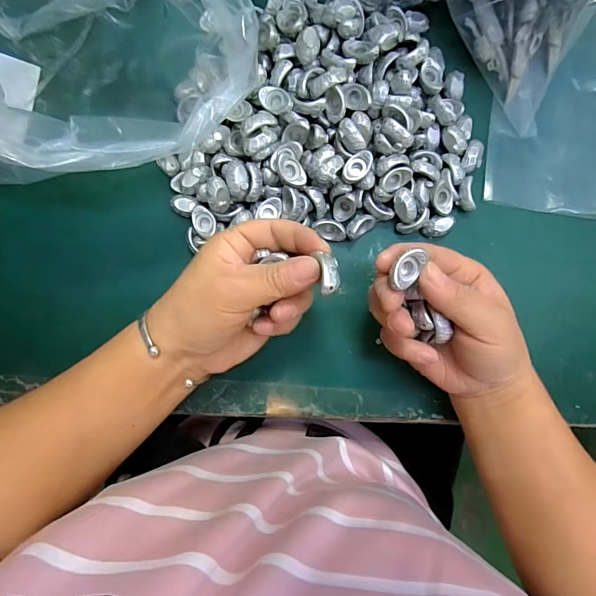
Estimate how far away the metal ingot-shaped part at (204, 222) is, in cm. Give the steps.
Edge pixels: (203, 206), (203, 239)
Actual size: about 2.5 cm
Size in pixels = 239 - 206 = 33 px
Focal length: about 370 px
Depth = focal length * actual size / size in pixels = 370 * 2.5 / 33 = 28.0 cm
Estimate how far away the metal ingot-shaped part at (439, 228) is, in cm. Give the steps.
Edge pixels: (422, 227), (452, 227)
Actual size: about 2.4 cm
Size in pixels = 452 - 422 = 30 px
Depth = focal length * actual size / size in pixels = 370 * 2.4 / 30 = 29.6 cm
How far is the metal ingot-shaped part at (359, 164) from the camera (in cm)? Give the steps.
Edge pixels: (369, 151), (345, 181)
Actual size: about 2.9 cm
Size in pixels = sqrt((369 - 345)^2 + (181 - 151)^2) = 38 px
Depth = focal length * actual size / size in pixels = 370 * 2.9 / 38 = 28.2 cm
